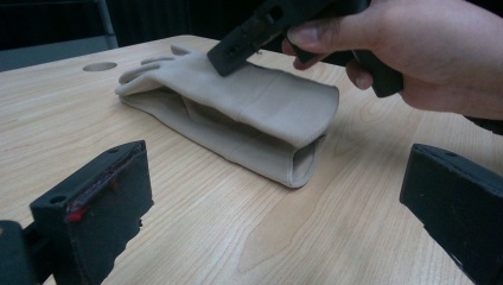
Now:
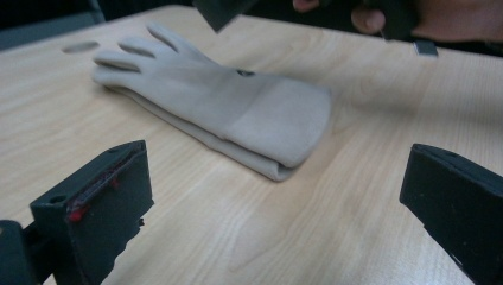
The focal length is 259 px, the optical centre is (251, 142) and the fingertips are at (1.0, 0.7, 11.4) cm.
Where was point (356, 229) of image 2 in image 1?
[355, 241]
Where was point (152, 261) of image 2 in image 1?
[161, 264]
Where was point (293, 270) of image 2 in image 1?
[297, 274]
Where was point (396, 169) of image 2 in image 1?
[392, 189]
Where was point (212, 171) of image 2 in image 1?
[225, 181]
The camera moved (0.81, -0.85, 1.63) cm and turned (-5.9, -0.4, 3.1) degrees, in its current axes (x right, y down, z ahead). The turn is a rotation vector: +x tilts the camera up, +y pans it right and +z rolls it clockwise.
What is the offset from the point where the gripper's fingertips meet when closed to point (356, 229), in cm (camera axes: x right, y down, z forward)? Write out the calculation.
Match in image 1: (355, 241)
Lens distortion: small
Without the rotation = (355, 241) rotated by (5.9, 0.4, -3.1) degrees = (358, 206)
Parallax in y = 206 - 229 = -23 px
Pixels from centre = 206 - 142 = 64 px
Depth = (focal length * move down - pixels from centre * move ahead) / parallax = (259 * (-0.85) - 64 * 1.63) / (-23) = (-220.15 - 104.32) / (-23) = -324.47 / (-23) = 14.1 cm
Right of the camera = (x - centre x) * depth / focal length = (356 - 251) * 14.1 / 259 = 5.7 cm
Down from the camera = (y - centre y) * depth / focal length = (229 - 142) * 14.1 / 259 = 4.7 cm
From the fingertips = (right, down, depth) - fingertips = (5.7, 4.7, 14.1) - (1.0, 0.7, 11.4) = (4.7, 4.0, 2.7) cm
Is that point where the fingertips would close? no
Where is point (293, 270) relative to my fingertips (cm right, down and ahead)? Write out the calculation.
Match in image 1: (297, 274)
Lens distortion: small
Without the rotation = (297, 274) rotated by (5.9, 0.4, -3.1) degrees = (303, 240)
Parallax in y = 240 - 270 = -30 px
Pixels from centre = 240 - 142 = 98 px
Depth = (focal length * move down - pixels from centre * move ahead) / parallax = (259 * (-0.85) - 98 * 1.63) / (-30) = (-220.15 - 159.74) / (-30) = -379.89 / (-30) = 12.7 cm
Right of the camera = (x - centre x) * depth / focal length = (293 - 251) * 12.7 / 259 = 2.1 cm
Down from the camera = (y - centre y) * depth / focal length = (270 - 142) * 12.7 / 259 = 6.3 cm
From the fingertips = (right, down, depth) - fingertips = (2.1, 6.3, 12.7) - (1.0, 0.7, 11.4) = (1.1, 5.6, 1.3) cm
Is that point where the fingertips would close? no
